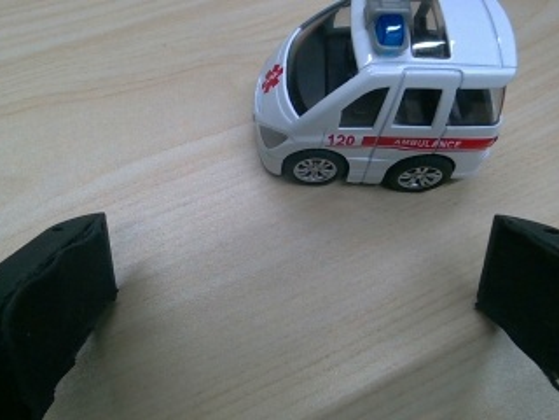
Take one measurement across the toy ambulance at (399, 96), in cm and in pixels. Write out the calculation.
Actual span ≈ 5.9 cm
Endpoints: (254, 96), (503, 96)
Apparent span = 503 - 254 = 249 px
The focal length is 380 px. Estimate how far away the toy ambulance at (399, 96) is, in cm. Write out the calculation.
Depth = focal length * actual span / apparent span = 380 * 5.9 / 249 = 9.0 cm
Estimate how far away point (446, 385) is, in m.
0.087
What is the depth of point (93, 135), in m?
0.119
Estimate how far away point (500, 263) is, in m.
0.078
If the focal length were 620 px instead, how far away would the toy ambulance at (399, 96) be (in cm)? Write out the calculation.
Depth = focal length * actual span / apparent span = 620 * 5.9 / 249 = 14.7 cm
